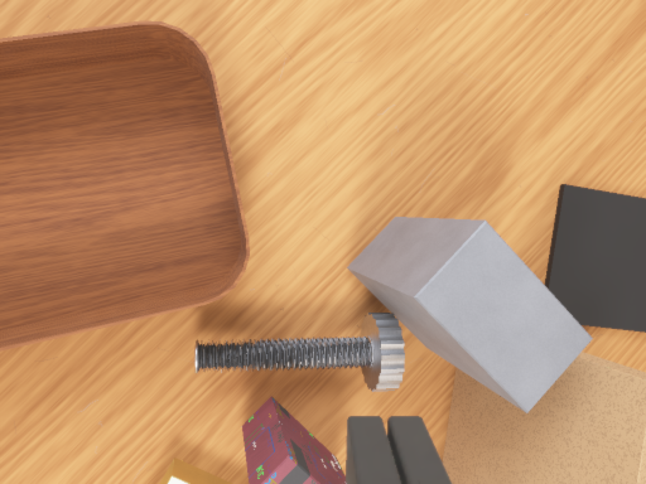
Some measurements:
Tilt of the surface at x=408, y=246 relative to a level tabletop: 90 degrees
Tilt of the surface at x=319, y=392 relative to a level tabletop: 0 degrees
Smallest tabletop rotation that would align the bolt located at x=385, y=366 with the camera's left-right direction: 2 degrees
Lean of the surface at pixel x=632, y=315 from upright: 90 degrees
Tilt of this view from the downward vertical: 12 degrees
